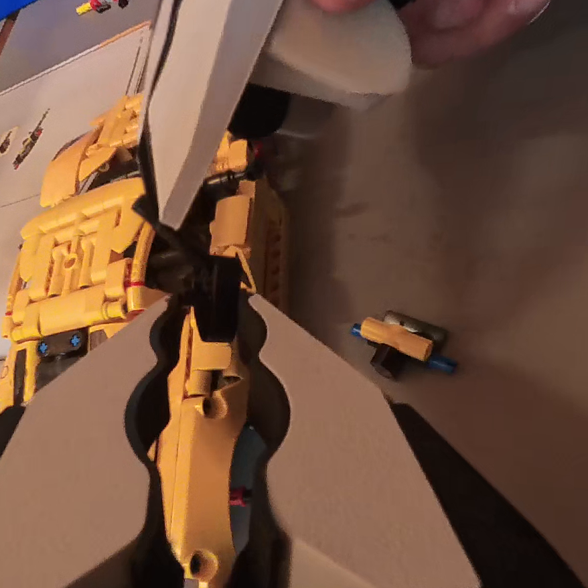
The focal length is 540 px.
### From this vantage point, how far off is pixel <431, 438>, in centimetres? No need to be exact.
Pixel <431, 438> is at a depth of 9 centimetres.

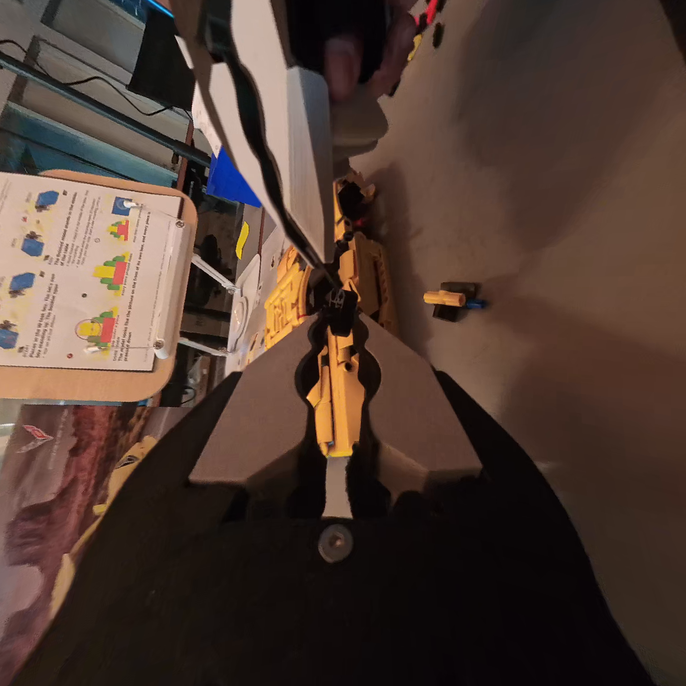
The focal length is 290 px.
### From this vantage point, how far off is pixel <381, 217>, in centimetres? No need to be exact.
Pixel <381, 217> is at a depth of 25 centimetres.

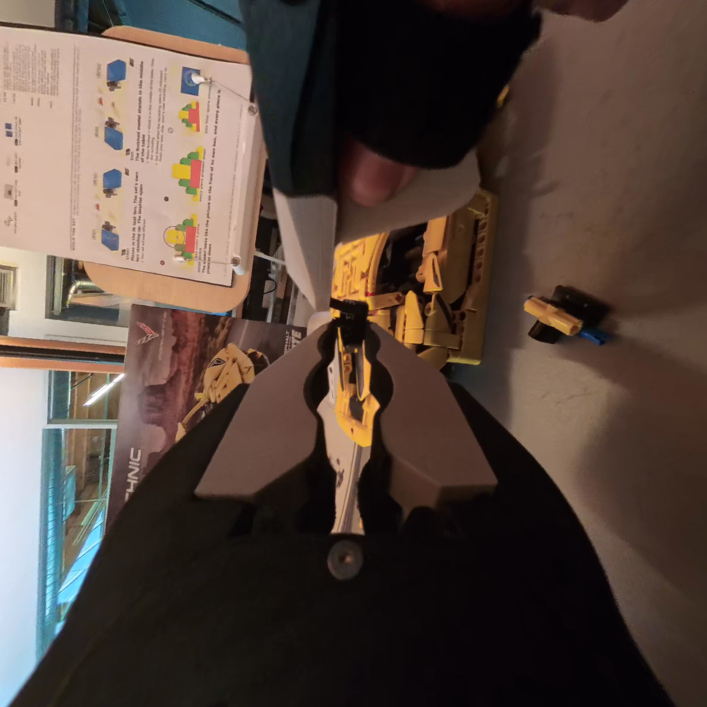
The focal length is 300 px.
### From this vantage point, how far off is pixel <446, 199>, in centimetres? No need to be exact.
Pixel <446, 199> is at a depth of 9 centimetres.

